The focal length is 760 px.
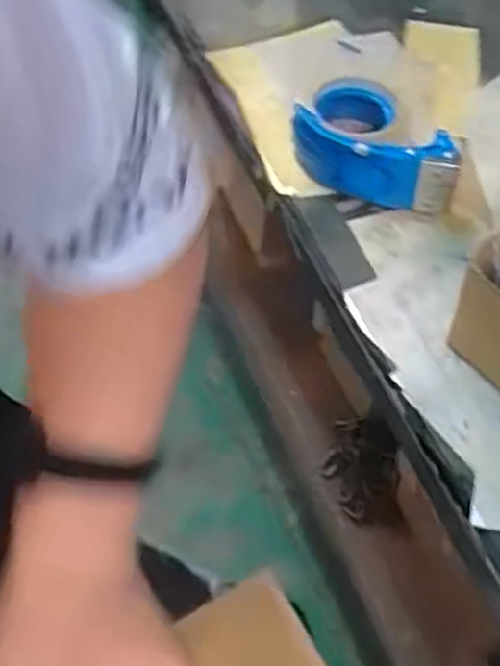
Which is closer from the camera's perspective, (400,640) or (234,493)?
(400,640)

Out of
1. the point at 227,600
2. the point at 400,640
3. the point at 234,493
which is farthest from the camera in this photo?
the point at 234,493

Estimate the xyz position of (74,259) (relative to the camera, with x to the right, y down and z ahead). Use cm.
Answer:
(-7.1, -3.1, 33.5)

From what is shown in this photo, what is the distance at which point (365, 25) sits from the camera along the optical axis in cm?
80.7

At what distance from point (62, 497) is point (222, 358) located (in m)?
1.018

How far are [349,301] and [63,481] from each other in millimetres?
296

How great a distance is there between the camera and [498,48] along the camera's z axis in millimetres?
807

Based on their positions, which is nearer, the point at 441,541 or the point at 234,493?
the point at 441,541

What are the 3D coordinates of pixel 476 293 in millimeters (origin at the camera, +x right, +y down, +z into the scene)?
(159, -27, 514)

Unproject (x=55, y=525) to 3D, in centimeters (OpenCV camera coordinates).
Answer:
(-9.1, 9.3, 38.2)

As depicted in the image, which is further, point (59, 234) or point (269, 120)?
point (269, 120)

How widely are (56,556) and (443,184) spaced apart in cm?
42.2

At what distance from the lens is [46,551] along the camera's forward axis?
1.255 ft

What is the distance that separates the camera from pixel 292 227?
663mm

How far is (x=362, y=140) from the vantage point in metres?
0.643

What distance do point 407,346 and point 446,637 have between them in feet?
1.296

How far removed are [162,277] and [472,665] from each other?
0.607m

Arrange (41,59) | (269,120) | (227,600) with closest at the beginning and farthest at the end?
(41,59) → (227,600) → (269,120)

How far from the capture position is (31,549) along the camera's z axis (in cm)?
38.1

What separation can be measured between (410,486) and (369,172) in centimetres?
37.4

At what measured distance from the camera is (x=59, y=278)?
342 millimetres

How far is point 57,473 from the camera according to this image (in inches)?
15.03

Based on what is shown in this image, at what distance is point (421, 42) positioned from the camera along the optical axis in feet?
2.667
